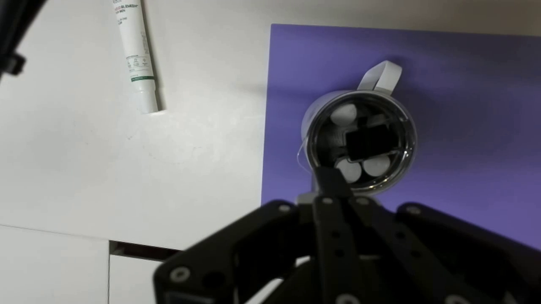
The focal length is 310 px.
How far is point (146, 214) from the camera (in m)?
0.37
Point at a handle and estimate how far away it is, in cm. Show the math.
Location: (382, 76)
Endpoints: (374, 90), (389, 61)
Span in the image = √((389 − 374)² + (90 − 61)²) = 33 px
Physical span ≈ 2.7 cm
Distance from the camera = focal length × physical span / span in the image = 310 × 2.7 / 33 = 25.4 cm
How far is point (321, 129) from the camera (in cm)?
25.2
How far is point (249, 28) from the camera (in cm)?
32.3
